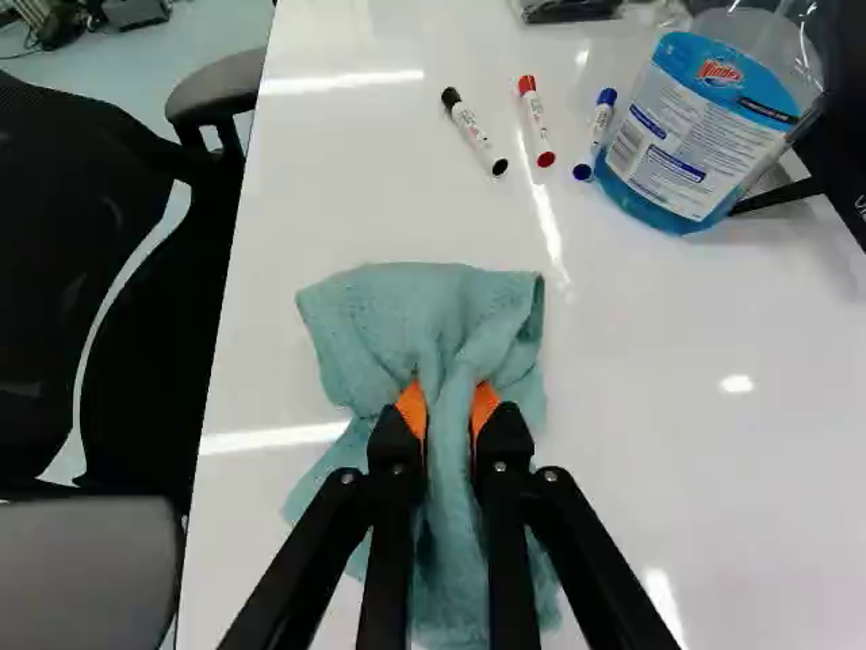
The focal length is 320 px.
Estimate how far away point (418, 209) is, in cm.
28.4
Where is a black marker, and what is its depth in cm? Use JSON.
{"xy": [475, 132], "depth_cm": 30.2}
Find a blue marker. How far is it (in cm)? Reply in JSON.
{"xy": [596, 132], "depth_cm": 29.7}
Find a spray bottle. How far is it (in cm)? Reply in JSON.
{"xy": [697, 129], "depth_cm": 20.1}
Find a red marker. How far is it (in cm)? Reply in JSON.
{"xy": [537, 122], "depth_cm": 30.5}
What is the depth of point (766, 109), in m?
0.173
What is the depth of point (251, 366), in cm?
23.1
